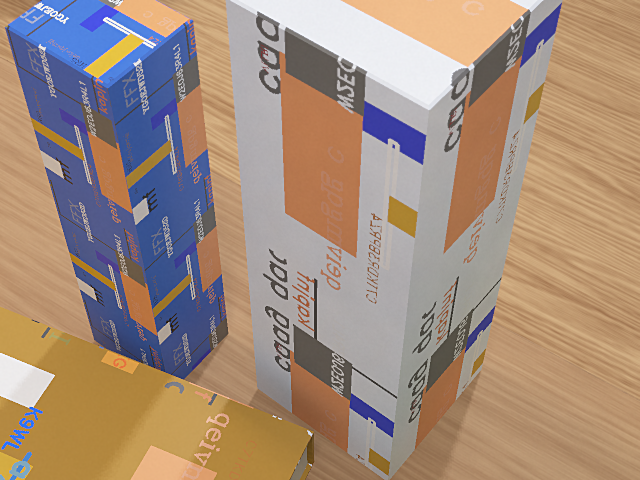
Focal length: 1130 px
Q1. Guess how far the box @ (x=128, y=171) is from the lens. I need it in centimetres. Round it. Digits only.
A1. 37

Q2. What's the camera depth reading for the spot at (x=519, y=108), in centimetres? Round it. Digits only.
A2. 35

Q3. Could you check if the spot at (x=147, y=324) is closer to the camera than 81 centimetres?
A3. Yes

